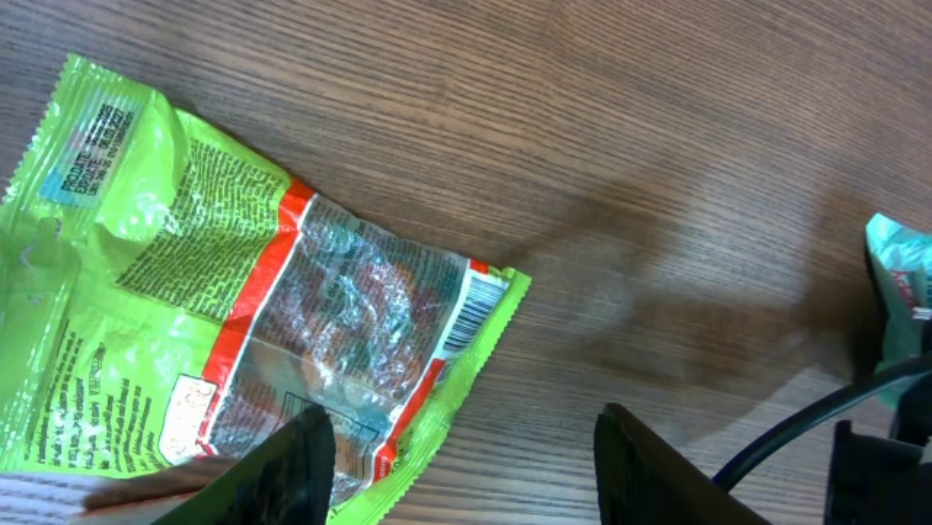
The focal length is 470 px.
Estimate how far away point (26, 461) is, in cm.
16.0
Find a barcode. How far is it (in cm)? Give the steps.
Position in the image: (484, 293)
Edges: (457, 351), (488, 282)
Size in pixels = √((488 − 457)² + (351 − 282)²) = 76 px
True size ≈ 3.1 cm
Depth = focal length × true size ÷ size in pixels = 470 × 3.1 ÷ 76 = 19.2 cm
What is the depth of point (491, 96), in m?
0.199
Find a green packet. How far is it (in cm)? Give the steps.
Position in the image: (214, 305)
Edges: (149, 471), (294, 180)
Size in pixels = √((294 − 149)² + (471 − 180)²) = 325 px
True size ≈ 11.9 cm
Depth = focal length × true size ÷ size in pixels = 470 × 11.9 ÷ 325 = 17.2 cm
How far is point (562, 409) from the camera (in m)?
0.239
